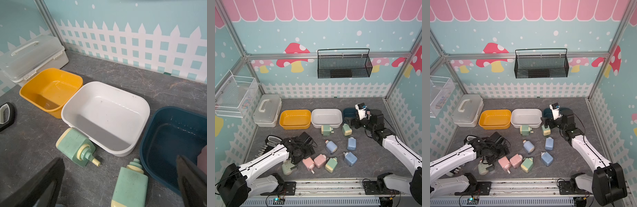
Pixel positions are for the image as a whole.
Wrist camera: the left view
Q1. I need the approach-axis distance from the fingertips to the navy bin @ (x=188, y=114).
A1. ~0.180 m.

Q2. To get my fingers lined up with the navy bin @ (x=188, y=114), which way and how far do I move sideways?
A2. Right 0.170 m.

